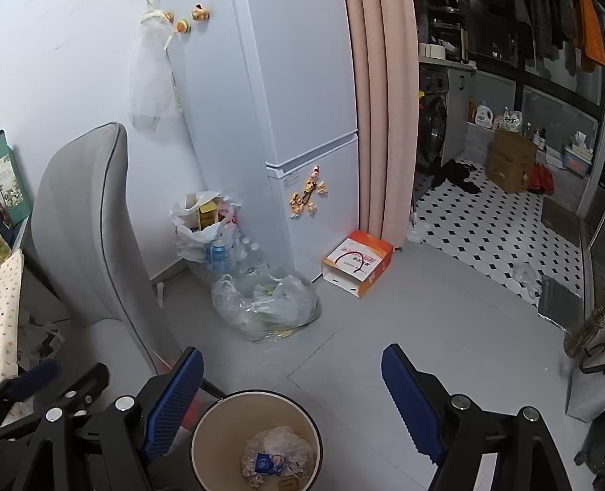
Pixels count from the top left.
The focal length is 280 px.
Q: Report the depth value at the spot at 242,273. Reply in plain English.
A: It's about 103.6 cm away.
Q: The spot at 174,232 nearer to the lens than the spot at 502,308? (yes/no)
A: No
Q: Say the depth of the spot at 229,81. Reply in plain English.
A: It's 69.5 cm away.
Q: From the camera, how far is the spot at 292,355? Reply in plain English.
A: Roughly 94.1 cm.
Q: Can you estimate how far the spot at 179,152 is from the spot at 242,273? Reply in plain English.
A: Straight line: 60.9 cm.
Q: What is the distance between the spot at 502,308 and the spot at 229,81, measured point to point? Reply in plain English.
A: Somewhere around 137.5 cm.
